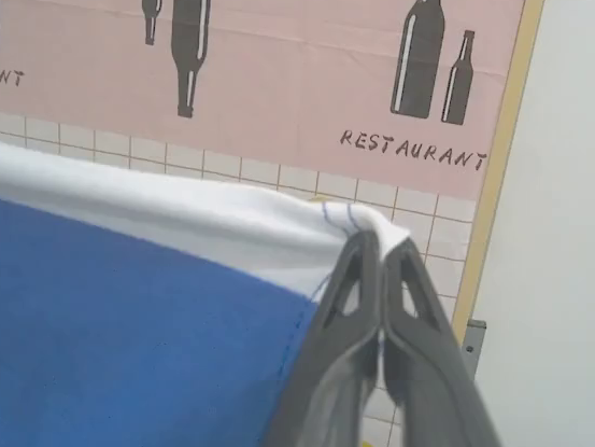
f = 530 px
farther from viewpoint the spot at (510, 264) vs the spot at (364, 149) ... The spot at (510, 264)
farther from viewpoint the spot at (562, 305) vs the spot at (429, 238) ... The spot at (562, 305)
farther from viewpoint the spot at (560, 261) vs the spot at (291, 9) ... The spot at (560, 261)
